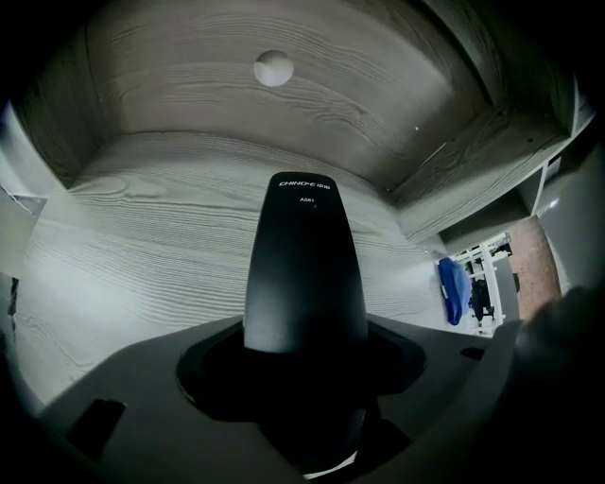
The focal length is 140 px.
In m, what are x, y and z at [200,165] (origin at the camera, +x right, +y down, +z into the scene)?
(-0.126, -0.095, 0.142)

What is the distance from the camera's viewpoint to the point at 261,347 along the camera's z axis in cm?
7.5

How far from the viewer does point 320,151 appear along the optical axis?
8.52 inches

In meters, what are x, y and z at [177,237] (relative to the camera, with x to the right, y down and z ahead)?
(-0.114, -0.004, 0.106)

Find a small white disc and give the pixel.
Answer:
(272, 68)

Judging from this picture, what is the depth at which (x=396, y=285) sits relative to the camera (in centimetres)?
18.3

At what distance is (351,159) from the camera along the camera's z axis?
22.6 centimetres

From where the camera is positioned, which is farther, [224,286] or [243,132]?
[243,132]

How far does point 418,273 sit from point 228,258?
0.30 metres

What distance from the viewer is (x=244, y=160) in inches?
6.67

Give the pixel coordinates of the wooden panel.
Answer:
(396, 86)

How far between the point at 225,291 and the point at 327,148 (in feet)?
0.81

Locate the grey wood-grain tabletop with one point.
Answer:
(143, 247)

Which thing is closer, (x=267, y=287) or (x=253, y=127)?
(x=267, y=287)

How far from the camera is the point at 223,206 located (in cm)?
13.5

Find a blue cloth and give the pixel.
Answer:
[454, 289]

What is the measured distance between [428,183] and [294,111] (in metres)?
0.26

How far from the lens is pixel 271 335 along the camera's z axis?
7.8 centimetres

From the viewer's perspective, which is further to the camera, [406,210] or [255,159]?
[406,210]

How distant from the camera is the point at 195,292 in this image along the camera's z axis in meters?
0.10

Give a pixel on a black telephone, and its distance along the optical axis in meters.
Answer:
(305,265), 0.096 meters

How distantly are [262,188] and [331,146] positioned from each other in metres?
0.14
